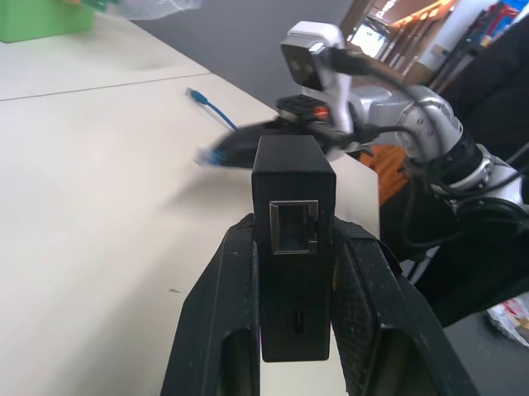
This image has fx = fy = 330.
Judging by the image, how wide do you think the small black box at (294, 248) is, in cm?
1.8 centimeters
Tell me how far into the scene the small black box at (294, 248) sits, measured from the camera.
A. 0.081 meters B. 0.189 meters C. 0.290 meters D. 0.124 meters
A
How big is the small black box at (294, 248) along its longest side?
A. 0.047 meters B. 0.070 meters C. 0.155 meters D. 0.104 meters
B
